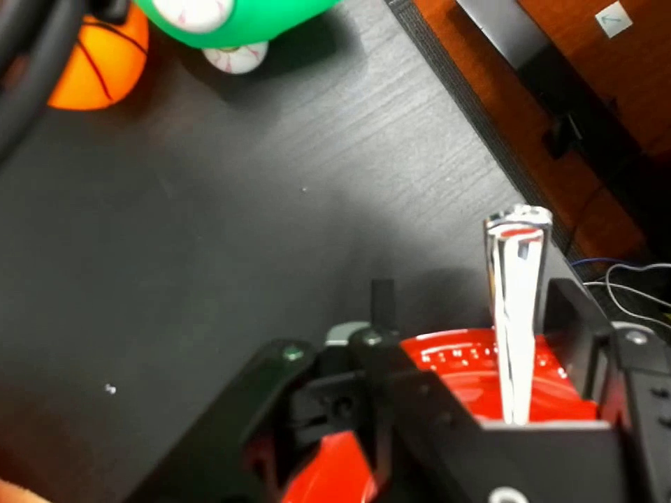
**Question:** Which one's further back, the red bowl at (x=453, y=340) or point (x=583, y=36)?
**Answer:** point (x=583, y=36)

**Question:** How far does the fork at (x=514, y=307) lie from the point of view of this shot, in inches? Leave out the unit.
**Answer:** 5

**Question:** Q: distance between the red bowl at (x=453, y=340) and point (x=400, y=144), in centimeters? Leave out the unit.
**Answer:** 10

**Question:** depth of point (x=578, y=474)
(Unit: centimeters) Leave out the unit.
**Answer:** 8

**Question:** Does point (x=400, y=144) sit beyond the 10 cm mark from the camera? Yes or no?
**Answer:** Yes

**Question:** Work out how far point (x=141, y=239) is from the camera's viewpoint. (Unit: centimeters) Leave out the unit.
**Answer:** 24

